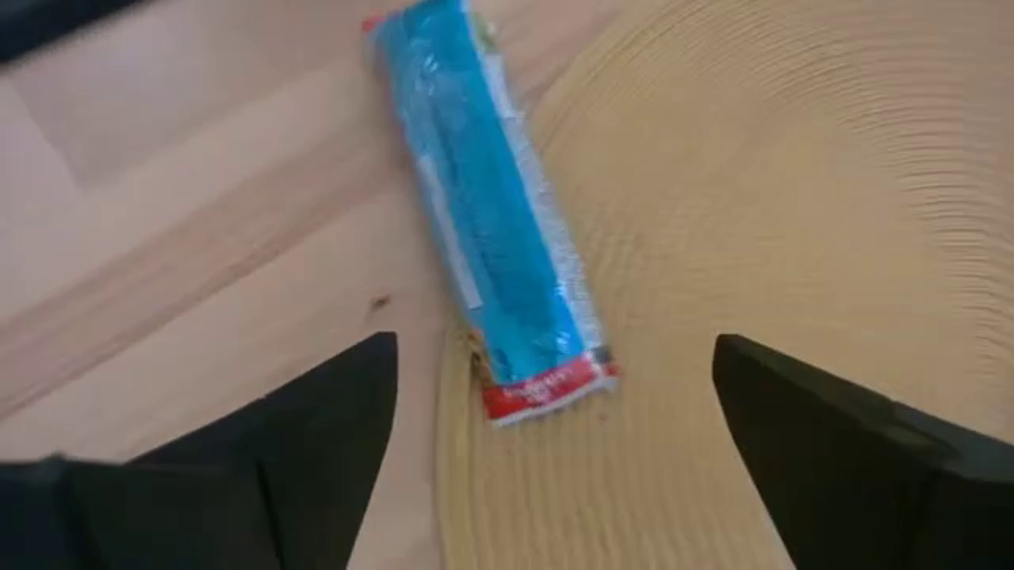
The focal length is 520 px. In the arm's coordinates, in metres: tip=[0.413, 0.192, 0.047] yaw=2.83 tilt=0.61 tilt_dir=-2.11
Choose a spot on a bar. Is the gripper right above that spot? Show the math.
Bar: at (493, 301)
Going straight down, the gripper lands at: (521, 377)
Gap right in the picture: about -0.009 m
Gap up in the picture: about 0.020 m
Picture right, in the arm's axes = (cos(yaw), sin(yaw)) = (cos(2.83), sin(2.83)) = (-0.952, 0.307)
Picture up, in the arm's axes = (-sin(yaw), cos(yaw)) = (-0.307, -0.952)
Move = gap right * picture right + gap up * picture up = -0.009 * (-0.952, 0.307) + 0.020 * (-0.307, -0.952) = (0.002, -0.022) m
Goal = tip + move = (0.413, 0.192) + (0.002, -0.022) = (0.415, 0.170) m
Length of the move = sqrt(0.002^2 + (-0.022)^2) = 0.022 m
Lined up (within 0.02 m)? 0.022 >= 0.02, so no
